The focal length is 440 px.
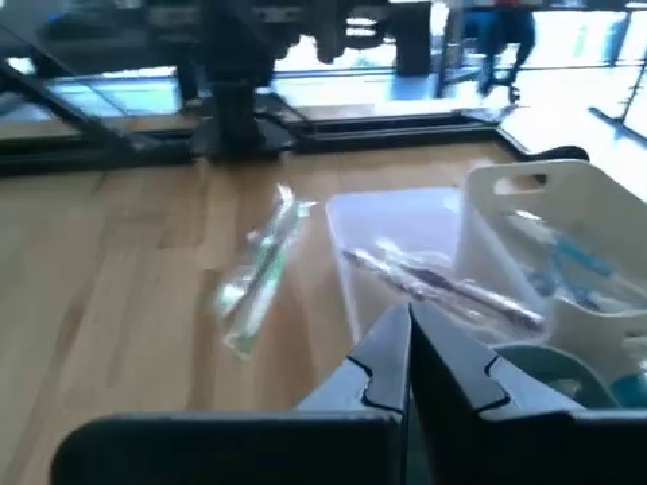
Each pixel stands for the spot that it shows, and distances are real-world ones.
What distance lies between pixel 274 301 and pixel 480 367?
0.322 metres

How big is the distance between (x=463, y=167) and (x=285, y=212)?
255 mm

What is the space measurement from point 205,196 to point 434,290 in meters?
0.311

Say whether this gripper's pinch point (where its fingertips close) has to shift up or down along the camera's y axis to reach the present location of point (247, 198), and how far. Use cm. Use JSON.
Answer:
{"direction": "up", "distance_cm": 6.9}

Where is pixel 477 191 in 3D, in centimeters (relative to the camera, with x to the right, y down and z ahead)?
(14.6, -4.8, 39.8)

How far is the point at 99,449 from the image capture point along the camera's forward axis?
36 millimetres

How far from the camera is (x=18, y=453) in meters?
0.284

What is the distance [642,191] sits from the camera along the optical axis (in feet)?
6.712

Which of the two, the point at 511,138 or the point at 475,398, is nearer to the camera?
the point at 475,398

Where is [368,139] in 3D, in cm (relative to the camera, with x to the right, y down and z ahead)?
(6.5, -14.5, 61.0)

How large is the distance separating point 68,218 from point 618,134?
3164mm

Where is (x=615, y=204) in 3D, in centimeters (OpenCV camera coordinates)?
(26.5, -3.5, 36.6)

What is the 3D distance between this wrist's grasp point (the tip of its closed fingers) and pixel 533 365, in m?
0.161

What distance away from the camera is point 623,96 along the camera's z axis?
2.866 m

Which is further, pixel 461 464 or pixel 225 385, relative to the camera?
pixel 225 385

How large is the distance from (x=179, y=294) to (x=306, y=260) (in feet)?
0.379

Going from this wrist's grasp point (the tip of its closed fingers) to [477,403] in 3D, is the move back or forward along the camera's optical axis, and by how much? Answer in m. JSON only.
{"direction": "back", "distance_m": 0.049}

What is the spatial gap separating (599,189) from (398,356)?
1.330ft

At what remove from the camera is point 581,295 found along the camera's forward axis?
1.103 ft

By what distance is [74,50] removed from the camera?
0.797 metres

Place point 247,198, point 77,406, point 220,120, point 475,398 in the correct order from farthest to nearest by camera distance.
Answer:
point 220,120 → point 247,198 → point 77,406 → point 475,398

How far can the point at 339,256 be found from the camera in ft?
1.324

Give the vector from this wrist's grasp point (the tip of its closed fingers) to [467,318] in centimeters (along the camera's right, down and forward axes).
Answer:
(7.6, 3.4, 18.3)

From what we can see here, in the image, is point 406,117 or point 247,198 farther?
point 406,117

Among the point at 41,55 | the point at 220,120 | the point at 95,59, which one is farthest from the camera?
the point at 95,59

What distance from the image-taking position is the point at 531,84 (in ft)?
11.007

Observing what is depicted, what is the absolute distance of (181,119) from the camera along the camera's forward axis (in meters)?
0.682
